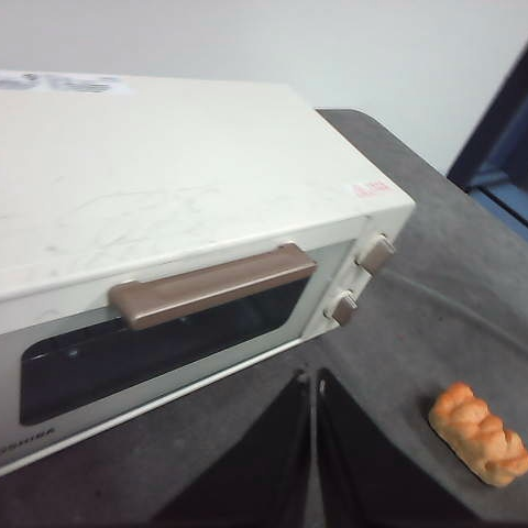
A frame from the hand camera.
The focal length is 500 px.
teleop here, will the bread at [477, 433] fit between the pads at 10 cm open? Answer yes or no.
Yes.
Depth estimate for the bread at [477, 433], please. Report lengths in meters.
0.499
